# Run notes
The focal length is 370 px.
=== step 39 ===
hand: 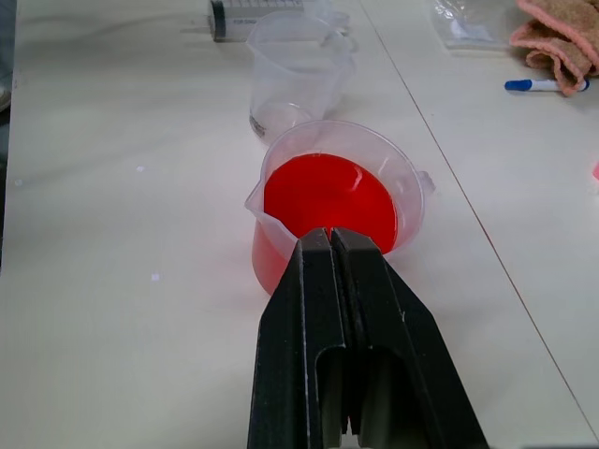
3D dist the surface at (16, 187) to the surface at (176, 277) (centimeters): 14.3
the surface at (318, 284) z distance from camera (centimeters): 6.8
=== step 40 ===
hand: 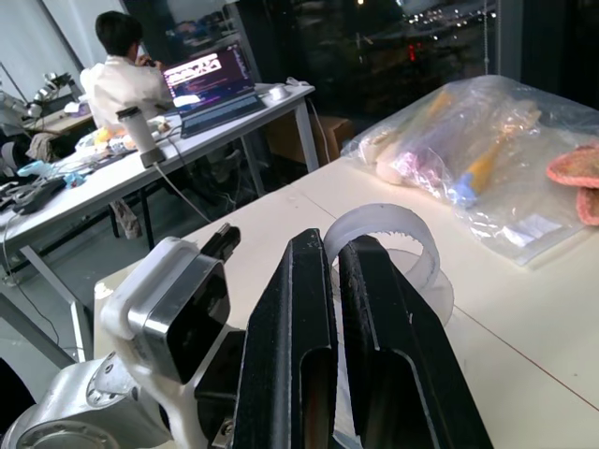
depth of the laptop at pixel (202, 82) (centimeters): 158.4
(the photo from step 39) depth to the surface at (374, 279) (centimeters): 6.9
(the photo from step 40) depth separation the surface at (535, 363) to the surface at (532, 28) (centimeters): 58.0
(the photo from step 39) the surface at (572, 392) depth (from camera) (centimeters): 28.0
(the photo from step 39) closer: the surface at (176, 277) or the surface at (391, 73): surface at (176, 277)
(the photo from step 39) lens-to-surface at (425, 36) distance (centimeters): 47.0
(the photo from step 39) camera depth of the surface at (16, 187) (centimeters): 27.7
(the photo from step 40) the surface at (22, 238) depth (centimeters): 108.9
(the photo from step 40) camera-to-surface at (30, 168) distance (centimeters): 151.6
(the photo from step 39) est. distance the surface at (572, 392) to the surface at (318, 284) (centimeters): 32.0
